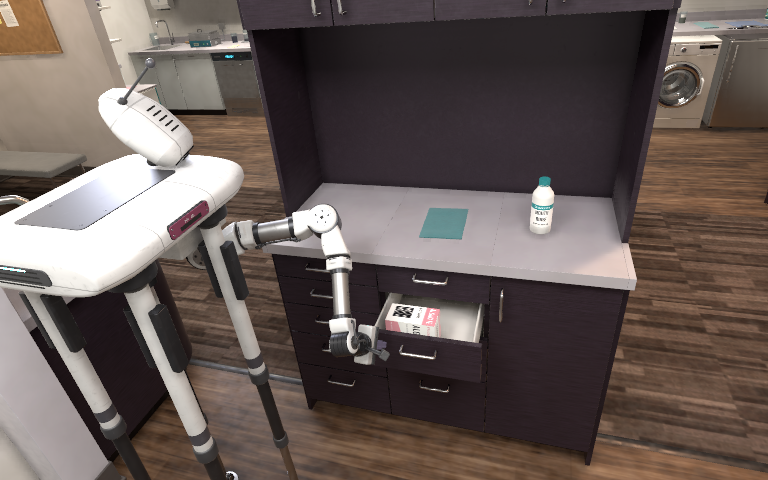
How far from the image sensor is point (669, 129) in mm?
4930

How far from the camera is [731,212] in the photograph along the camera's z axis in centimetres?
343.5

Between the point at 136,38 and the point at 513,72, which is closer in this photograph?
the point at 513,72

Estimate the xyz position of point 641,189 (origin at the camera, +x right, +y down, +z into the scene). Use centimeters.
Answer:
(207.2, -40.6, 384.9)

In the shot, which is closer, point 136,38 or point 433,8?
point 433,8

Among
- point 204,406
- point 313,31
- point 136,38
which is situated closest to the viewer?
point 313,31

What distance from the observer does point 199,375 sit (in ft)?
8.140

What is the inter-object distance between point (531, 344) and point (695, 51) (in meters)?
4.342

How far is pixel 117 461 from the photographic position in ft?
6.824

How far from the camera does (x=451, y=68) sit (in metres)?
1.725

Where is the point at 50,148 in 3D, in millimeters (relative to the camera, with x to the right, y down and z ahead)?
(-3504, -961, 5026)

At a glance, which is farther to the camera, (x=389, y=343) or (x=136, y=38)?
(x=136, y=38)

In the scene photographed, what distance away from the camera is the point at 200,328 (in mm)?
2804

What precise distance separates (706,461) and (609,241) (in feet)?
3.470

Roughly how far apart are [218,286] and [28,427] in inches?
37.08

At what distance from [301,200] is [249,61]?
4.943m

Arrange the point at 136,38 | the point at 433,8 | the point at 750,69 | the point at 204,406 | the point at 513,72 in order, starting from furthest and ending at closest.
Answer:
1. the point at 136,38
2. the point at 750,69
3. the point at 204,406
4. the point at 513,72
5. the point at 433,8

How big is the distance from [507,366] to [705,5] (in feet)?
17.388

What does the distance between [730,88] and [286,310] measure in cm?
486.4

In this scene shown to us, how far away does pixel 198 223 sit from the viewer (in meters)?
1.056

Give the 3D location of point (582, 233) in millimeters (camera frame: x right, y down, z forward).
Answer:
(664, -22, 1601)

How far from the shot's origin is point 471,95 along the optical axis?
1.753m

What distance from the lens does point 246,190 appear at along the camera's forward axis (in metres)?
4.468
